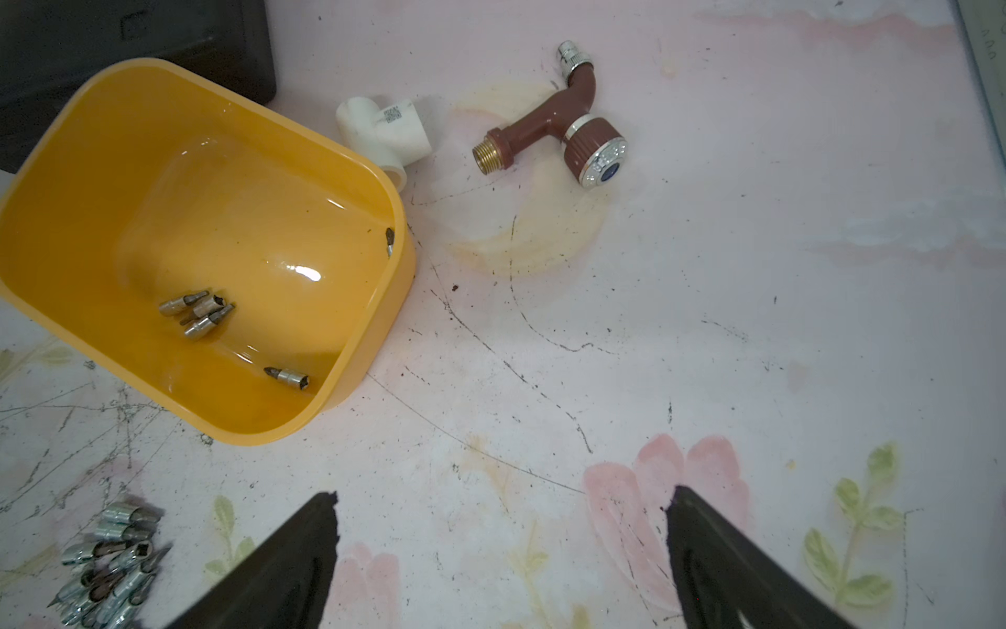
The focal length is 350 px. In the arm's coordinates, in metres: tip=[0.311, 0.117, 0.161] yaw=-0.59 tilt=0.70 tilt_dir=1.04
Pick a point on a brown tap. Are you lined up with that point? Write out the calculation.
Brown tap: at (560, 119)
Spot straight below the gripper: (511, 442)
Gap right in the image ≈ 0.036 m
Gap up in the image ≈ 0.206 m
Image right, in the arm's axes = (cos(yaw), sin(yaw)) = (cos(-0.59), sin(-0.59)) = (0.831, -0.556)
Image up, in the arm's axes = (-sin(yaw), cos(yaw)) = (0.556, 0.831)
Move = gap right × image right + gap up × image up = 0.036 × (0.831, -0.556) + 0.206 × (0.556, 0.831) = (0.144, 0.151) m
New position = tip + move = (0.311, 0.117) + (0.144, 0.151) = (0.455, 0.268) m
Distance to move = √(0.144² + 0.151²) = 0.209 m
Lined up (within 0.02 m)? 0.209 ≥ 0.02, so no
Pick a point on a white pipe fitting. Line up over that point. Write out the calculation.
White pipe fitting: at (385, 134)
Spot straight below the gripper: (511, 442)
Gap right in the image ≈ -0.086 m
Gap up in the image ≈ 0.191 m
Image right, in the arm's axes = (cos(yaw), sin(yaw)) = (cos(-0.59), sin(-0.59)) = (0.831, -0.556)
Image up, in the arm's axes = (-sin(yaw), cos(yaw)) = (0.556, 0.831)
Move = gap right × image right + gap up × image up = -0.086 × (0.831, -0.556) + 0.191 × (0.556, 0.831) = (0.035, 0.207) m
New position = tip + move = (0.311, 0.117) + (0.035, 0.207) = (0.346, 0.324) m
Distance to move = √(0.035² + 0.207²) = 0.210 m
Lined up before moving (within 0.02 m)? 0.210 ≥ 0.02, so no
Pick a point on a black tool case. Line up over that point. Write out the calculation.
Black tool case: at (123, 22)
Spot straight below the gripper: (511, 442)
Gap right in the image ≈ -0.259 m
Gap up in the image ≈ 0.254 m
Image right, in the arm's axes = (cos(yaw), sin(yaw)) = (cos(-0.59), sin(-0.59)) = (0.831, -0.556)
Image up, in the arm's axes = (-sin(yaw), cos(yaw)) = (0.556, 0.831)
Move = gap right × image right + gap up × image up = -0.259 × (0.831, -0.556) + 0.254 × (0.556, 0.831) = (-0.074, 0.355) m
New position = tip + move = (0.311, 0.117) + (-0.074, 0.355) = (0.237, 0.472) m
Distance to move = √((-0.074)² + 0.355²) = 0.363 m
Lined up before moving (within 0.02 m)? 0.363 ≥ 0.02, so no
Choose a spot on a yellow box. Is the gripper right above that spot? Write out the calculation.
Yellow box: at (173, 193)
Spot straight below the gripper: (511, 442)
Gap right in the image ≈ -0.269 m
Gap up in the image ≈ 0.173 m
Image right, in the arm's axes = (cos(yaw), sin(yaw)) = (cos(-0.59), sin(-0.59)) = (0.831, -0.556)
Image up, in the arm's axes = (-sin(yaw), cos(yaw)) = (0.556, 0.831)
Move = gap right × image right + gap up × image up = -0.269 × (0.831, -0.556) + 0.173 × (0.556, 0.831) = (-0.127, 0.293) m
New position = tip + move = (0.311, 0.117) + (-0.127, 0.293) = (0.184, 0.410) m
Distance to move = √((-0.127)² + 0.293²) = 0.319 m
Lined up (within 0.02 m)? 0.319 ≥ 0.02, so no
